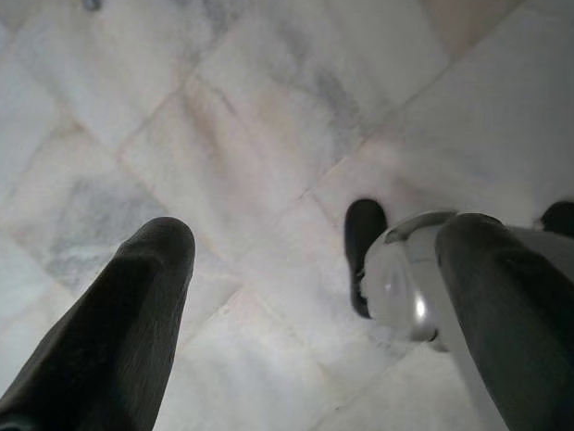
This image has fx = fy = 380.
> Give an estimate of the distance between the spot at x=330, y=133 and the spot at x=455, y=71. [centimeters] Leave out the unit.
21.1
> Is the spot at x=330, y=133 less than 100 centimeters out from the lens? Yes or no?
yes
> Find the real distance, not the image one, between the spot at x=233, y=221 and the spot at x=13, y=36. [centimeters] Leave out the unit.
47.9
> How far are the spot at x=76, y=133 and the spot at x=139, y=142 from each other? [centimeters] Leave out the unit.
11.0
